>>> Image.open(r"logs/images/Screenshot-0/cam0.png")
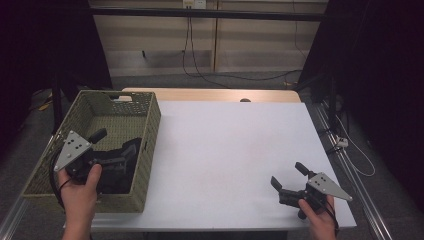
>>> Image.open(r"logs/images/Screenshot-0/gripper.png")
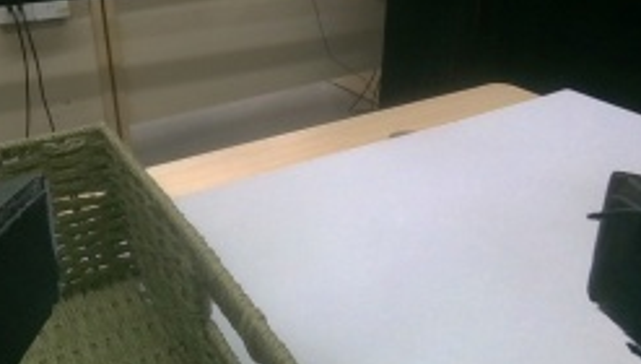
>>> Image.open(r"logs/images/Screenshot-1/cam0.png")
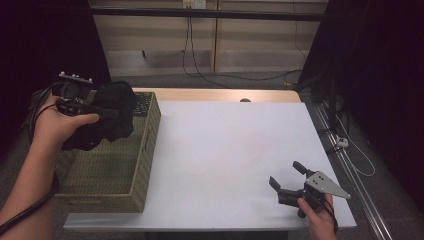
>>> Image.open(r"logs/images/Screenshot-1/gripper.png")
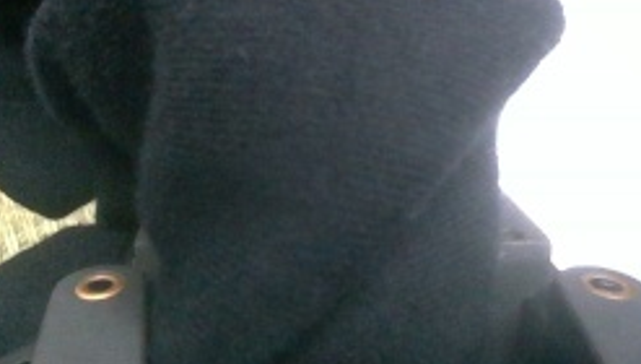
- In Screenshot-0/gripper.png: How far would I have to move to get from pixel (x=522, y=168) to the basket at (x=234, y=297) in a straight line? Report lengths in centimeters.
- roughly 45.3 cm
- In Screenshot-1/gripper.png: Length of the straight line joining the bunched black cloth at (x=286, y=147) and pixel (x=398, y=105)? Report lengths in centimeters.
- 1.2 cm or so.
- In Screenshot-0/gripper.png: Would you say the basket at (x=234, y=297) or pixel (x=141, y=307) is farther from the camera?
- Pixel (x=141, y=307), by depth.
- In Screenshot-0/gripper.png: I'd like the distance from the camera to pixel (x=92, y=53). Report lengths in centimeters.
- Roughly 143.2 cm from the viewpoint.
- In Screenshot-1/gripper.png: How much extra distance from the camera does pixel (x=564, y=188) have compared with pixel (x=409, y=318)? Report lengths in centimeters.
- Depth difference is 31.4 cm.
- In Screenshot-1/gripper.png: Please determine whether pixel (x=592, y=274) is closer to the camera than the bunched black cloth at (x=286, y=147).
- no
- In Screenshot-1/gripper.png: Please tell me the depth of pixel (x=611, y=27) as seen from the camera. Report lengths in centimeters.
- About 45.0 cm from the camera.
